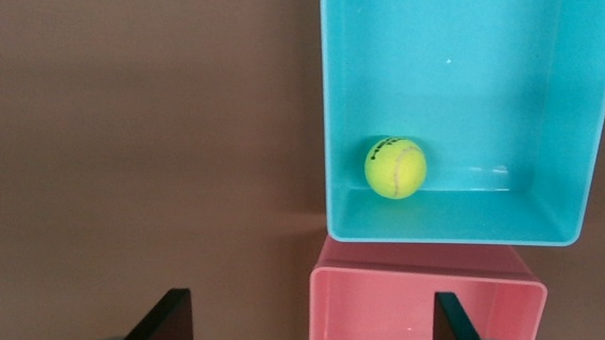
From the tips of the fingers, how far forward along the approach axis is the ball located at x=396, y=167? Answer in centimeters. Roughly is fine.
26 centimeters
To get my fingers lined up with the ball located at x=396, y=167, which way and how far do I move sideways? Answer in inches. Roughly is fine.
3 inches right
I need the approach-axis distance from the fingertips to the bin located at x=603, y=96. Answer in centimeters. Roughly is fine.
19 centimeters
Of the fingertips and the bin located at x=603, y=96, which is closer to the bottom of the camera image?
The fingertips
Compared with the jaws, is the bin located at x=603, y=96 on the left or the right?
Right
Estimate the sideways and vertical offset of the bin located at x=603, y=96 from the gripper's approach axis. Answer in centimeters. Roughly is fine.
23 centimeters right / 8 centimeters up
